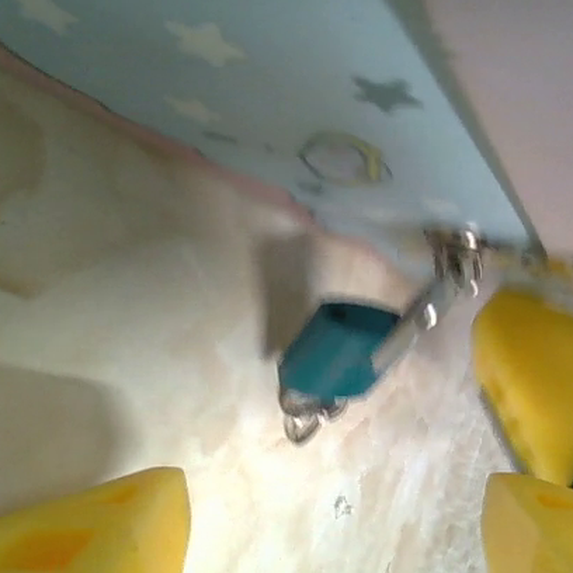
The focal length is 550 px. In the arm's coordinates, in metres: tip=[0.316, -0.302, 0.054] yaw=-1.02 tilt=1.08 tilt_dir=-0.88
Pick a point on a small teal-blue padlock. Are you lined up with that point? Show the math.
Small teal-blue padlock: at (339, 351)
Going straight down, the gripper lands at: (174, 438)
Error right in the image ≈ 0.028 m
Error up in the image ≈ 0.012 m
Image right, in the arm's axes = (cos(yaw), sin(yaw)) = (cos(-1.02), sin(-1.02)) = (0.523, -0.852)
Image up, in the arm's axes = (-sin(yaw), cos(yaw)) = (0.852, 0.523)
Move = error right · image right + error up · image up = 0.028 · (0.523, -0.852) + 0.012 · (0.852, 0.523) = (0.025, -0.018) m
Target = tip + move = (0.316, -0.302) + (0.025, -0.018) = (0.341, -0.320) m
Distance to move = √(0.025² + (-0.018)²) = 0.031 m
Lined up (within 0.02 m)? 0.031 ≥ 0.02, so no
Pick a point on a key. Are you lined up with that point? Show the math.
Key: at (302, 416)
Going straight down, the gripper lands at: (174, 438)
Error right in the image ≈ 0.044 m
Error up in the image ≈ -0.018 m, after correcting for the viewing angle (in raw pixels, the point is above the landing spot)
Image right, in the arm's axes = (cos(yaw), sin(yaw)) = (cos(-1.02), sin(-1.02)) = (0.523, -0.852)
Image up, in the arm's axes = (-sin(yaw), cos(yaw)) = (0.852, 0.523)
Move = error right · image right + error up · image up = 0.044 · (0.523, -0.852) + (-0.018) · (0.852, 0.523) = (0.008, -0.047) m
Target = tip + move = (0.316, -0.302) + (0.008, -0.047) = (0.324, -0.349) m
Distance to move = √(0.008² + (-0.047)²) = 0.048 m
Lined up (within 0.02 m)? 0.048 ≥ 0.02, so no
